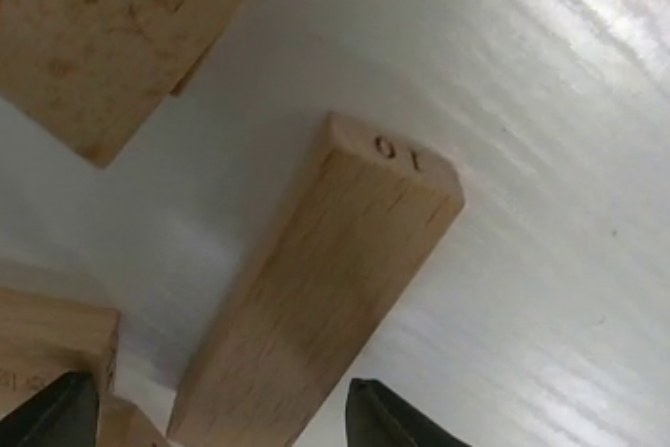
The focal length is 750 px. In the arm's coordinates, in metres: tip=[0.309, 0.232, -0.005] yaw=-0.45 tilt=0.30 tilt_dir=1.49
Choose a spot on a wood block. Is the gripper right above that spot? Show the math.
Wood block: at (371, 205)
Going straight down, the gripper lands at: (215, 395)
Offset right in the image ≈ 0.026 m
Offset up in the image ≈ 0.045 m
Image right, in the arm's axes = (cos(yaw), sin(yaw)) = (cos(-0.45), sin(-0.45)) = (0.900, -0.435)
Image up, in the arm's axes = (-sin(yaw), cos(yaw)) = (0.435, 0.900)
Move = offset right × image right + offset up × image up = 0.026 × (0.900, -0.435) + 0.045 × (0.435, 0.900) = (0.043, 0.029) m
Goal = tip + move = (0.309, 0.232) + (0.043, 0.029) = (0.352, 0.261) m
Length of the move = √(0.043² + 0.029²) = 0.052 m
Lined up (within 0.02 m)? 0.052 ≥ 0.02, so no
